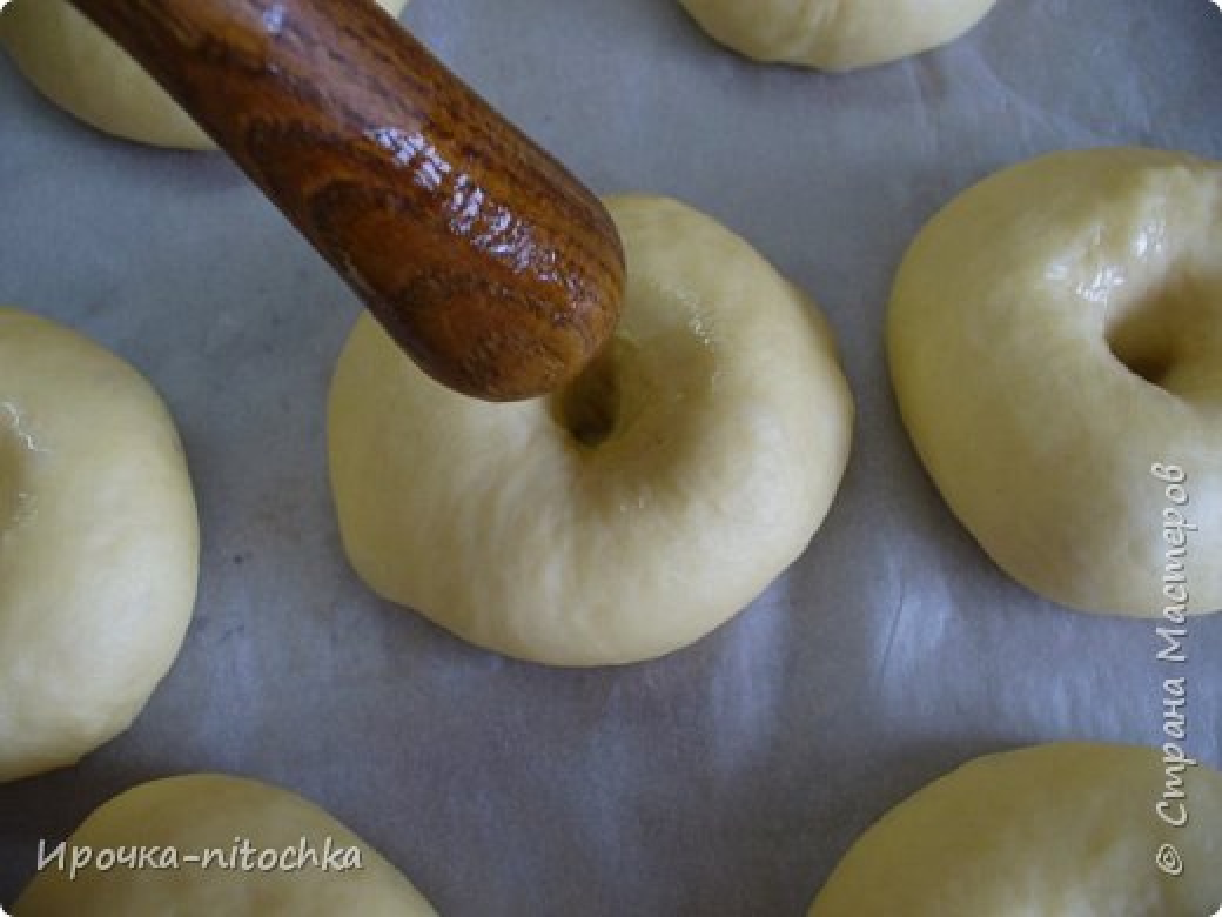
Question: How wide do my fingers need to spread to hold the round dough bun at pixel x=602, y=464?
Answer: About 8.2 cm.

